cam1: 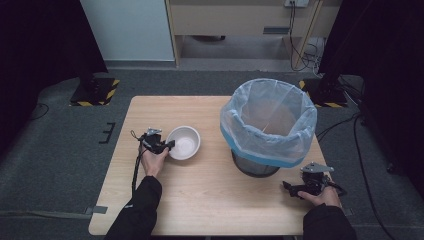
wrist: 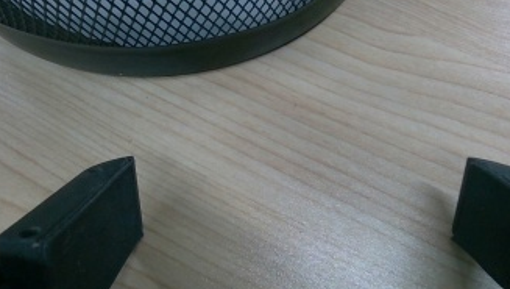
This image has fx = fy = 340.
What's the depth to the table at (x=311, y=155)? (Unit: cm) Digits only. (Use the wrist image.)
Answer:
11.8
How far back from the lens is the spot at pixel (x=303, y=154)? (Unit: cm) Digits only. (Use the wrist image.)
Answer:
11.9
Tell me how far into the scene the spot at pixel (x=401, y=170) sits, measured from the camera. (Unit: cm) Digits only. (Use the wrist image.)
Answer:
11.3
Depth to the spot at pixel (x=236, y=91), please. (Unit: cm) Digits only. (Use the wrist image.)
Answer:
13.3
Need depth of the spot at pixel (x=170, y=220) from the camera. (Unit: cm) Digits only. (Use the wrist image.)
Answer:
10.7
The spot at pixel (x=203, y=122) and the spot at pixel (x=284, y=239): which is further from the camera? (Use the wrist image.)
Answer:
spot at pixel (x=203, y=122)
